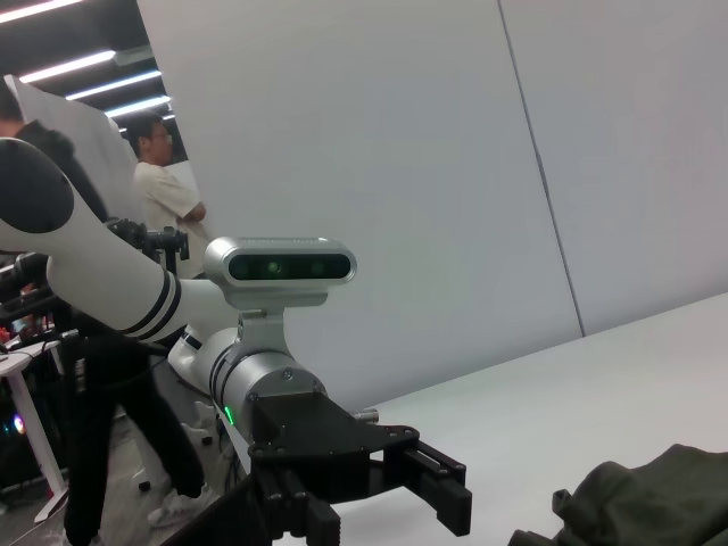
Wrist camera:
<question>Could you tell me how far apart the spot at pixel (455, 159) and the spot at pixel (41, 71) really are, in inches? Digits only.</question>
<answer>173.3</answer>
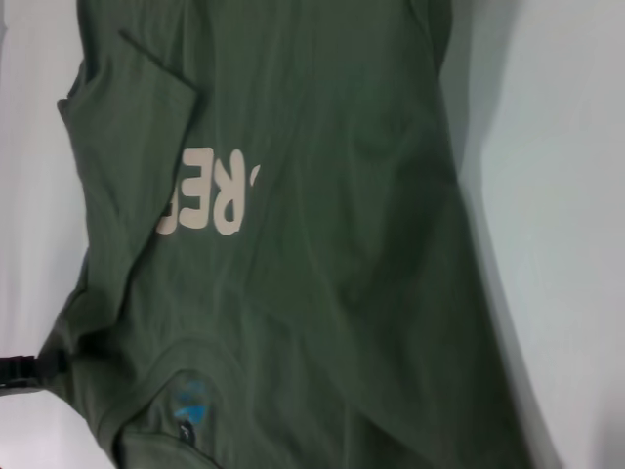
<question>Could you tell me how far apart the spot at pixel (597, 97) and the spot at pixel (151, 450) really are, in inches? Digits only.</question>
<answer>13.9</answer>
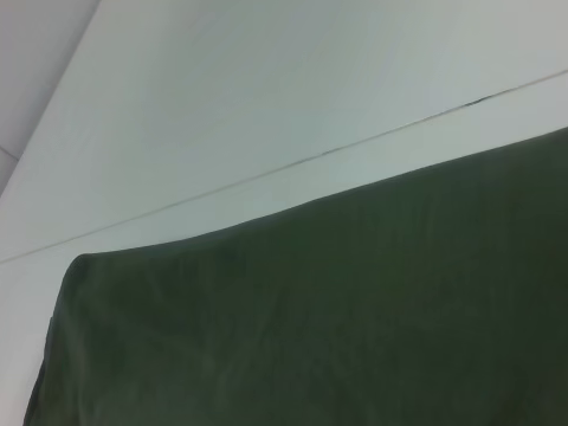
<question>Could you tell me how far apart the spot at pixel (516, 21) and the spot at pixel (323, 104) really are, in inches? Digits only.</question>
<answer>6.0</answer>
